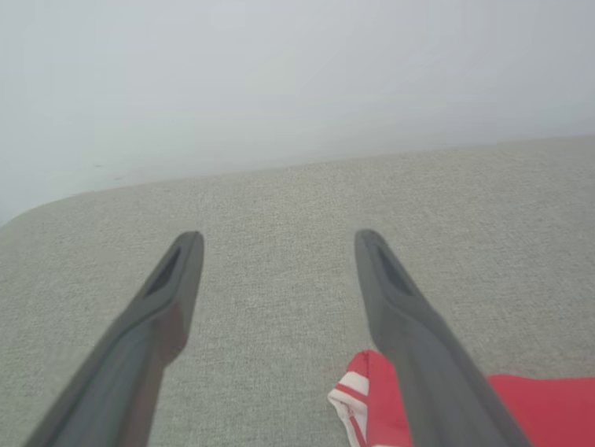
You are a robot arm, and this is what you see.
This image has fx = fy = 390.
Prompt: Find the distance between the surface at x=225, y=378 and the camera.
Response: 23.4 cm.

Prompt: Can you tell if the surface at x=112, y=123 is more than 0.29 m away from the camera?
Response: Yes.

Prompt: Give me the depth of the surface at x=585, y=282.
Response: 25.7 cm.

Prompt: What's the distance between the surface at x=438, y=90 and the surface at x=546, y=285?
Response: 39.1 cm.

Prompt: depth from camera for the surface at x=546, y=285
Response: 25.9 cm.

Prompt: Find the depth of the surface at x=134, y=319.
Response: 7.6 cm.

